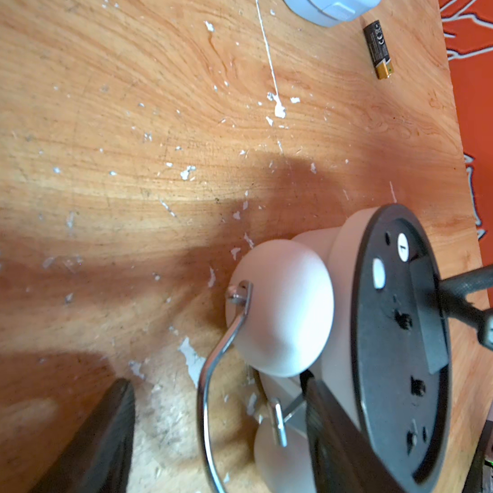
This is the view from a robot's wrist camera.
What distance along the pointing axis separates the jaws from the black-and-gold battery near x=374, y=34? about 0.270m
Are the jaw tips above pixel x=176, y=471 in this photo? yes
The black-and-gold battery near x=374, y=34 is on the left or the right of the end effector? right
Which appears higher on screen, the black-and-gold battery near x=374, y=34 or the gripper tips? the black-and-gold battery near x=374, y=34
